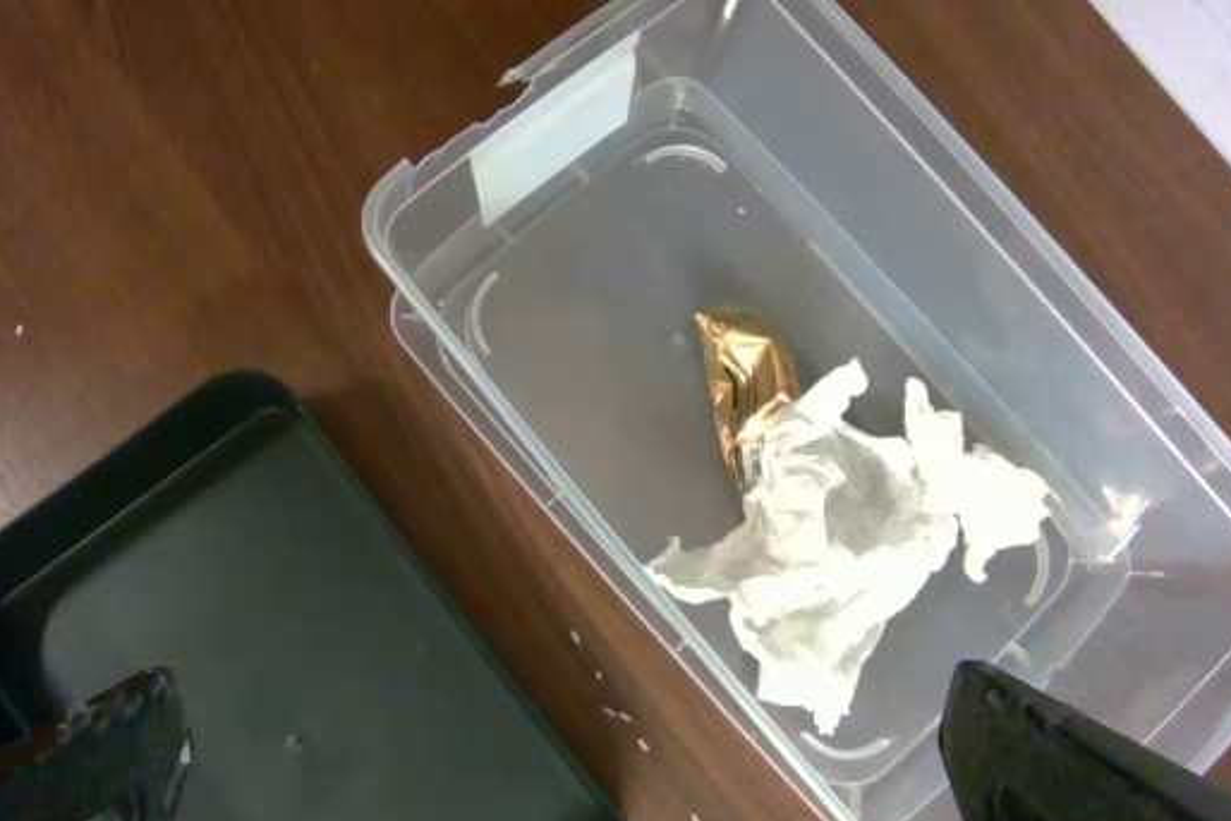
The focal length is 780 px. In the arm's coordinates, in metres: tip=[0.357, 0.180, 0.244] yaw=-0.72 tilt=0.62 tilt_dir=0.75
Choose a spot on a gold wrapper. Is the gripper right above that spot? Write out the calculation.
Gold wrapper: at (748, 360)
Going straight down, the gripper lands at: (530, 597)
Error right in the image ~ 0.090 m
Error up in the image ~ 0.102 m
Image right, in the arm's axes = (cos(yaw), sin(yaw)) = (cos(-0.72), sin(-0.72)) = (0.752, -0.659)
Image up, in the arm's axes = (-sin(yaw), cos(yaw)) = (0.659, 0.752)
Move = error right * image right + error up * image up = 0.090 * (0.752, -0.659) + 0.102 * (0.659, 0.752) = (0.135, 0.017) m
Goal = tip + move = (0.357, 0.180) + (0.135, 0.017) = (0.492, 0.197) m
Distance to move = sqrt(0.135**2 + 0.017**2) = 0.136 m
Lined up (within 0.02 m)? 0.136 >= 0.02, so no
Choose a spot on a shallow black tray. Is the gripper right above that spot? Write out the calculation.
Shallow black tray: at (216, 563)
Going straight down, the gripper lands at: (530, 597)
Error right in the image ~ -0.137 m
Error up in the image ~ 0.013 m
Image right, in the arm's axes = (cos(yaw), sin(yaw)) = (cos(-0.72), sin(-0.72)) = (0.752, -0.659)
Image up, in the arm's axes = (-sin(yaw), cos(yaw)) = (0.659, 0.752)
Move = error right * image right + error up * image up = -0.137 * (0.752, -0.659) + 0.013 * (0.659, 0.752) = (-0.094, 0.100) m
Goal = tip + move = (0.357, 0.180) + (-0.094, 0.100) = (0.263, 0.280) m
Distance to move = sqrt((-0.094)**2 + 0.100**2) = 0.137 m
Lined up (within 0.02 m)? 0.137 >= 0.02, so no
